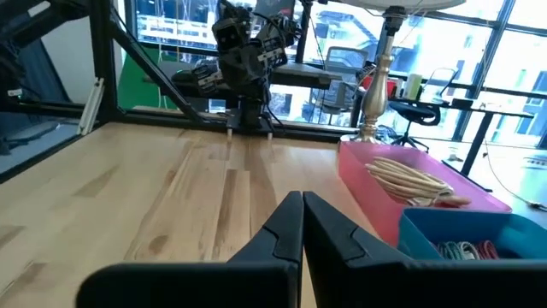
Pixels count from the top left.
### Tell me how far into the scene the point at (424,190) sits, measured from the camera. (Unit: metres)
0.450 metres

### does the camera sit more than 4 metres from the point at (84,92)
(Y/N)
N

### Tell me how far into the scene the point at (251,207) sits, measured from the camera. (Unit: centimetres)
43.2 centimetres

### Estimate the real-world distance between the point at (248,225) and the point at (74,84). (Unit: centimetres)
339.0 centimetres

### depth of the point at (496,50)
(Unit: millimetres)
3626 millimetres

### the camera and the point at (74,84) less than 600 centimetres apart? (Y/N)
Y

